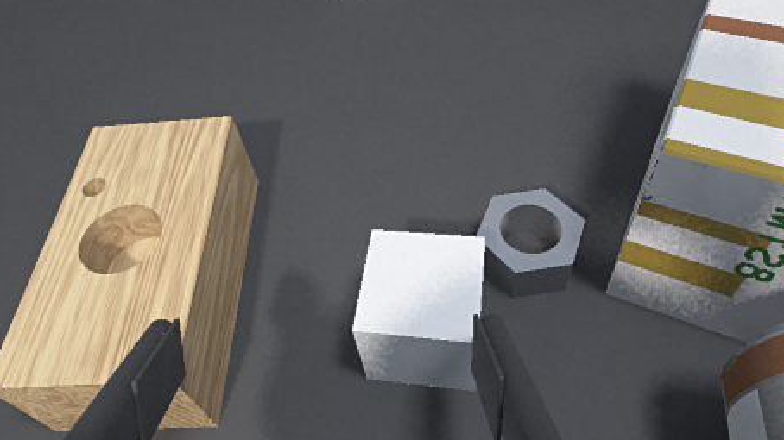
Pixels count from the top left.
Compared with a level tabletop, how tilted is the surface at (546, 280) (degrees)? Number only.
90

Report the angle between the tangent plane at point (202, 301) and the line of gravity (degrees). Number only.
0

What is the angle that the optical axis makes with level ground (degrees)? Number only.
53

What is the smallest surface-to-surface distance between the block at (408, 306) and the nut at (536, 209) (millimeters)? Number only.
7

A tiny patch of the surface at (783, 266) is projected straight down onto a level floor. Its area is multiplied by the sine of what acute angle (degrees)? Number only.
0

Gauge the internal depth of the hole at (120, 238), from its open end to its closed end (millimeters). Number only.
19

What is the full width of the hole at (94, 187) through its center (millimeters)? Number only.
9

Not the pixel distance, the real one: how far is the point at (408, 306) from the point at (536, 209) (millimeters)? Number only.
68

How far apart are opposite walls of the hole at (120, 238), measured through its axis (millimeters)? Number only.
27

